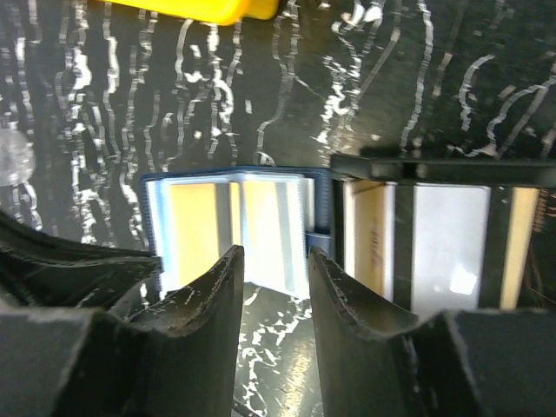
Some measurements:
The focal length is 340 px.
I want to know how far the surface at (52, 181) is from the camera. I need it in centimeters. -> 44.1 centimeters
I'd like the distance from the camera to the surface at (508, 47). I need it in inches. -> 7.0 inches
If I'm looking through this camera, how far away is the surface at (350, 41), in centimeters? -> 21.7 centimeters
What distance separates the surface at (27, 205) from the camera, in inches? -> 19.4 inches
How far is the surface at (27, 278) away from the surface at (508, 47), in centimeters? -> 30.6 centimeters
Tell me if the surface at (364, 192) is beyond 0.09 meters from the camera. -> yes
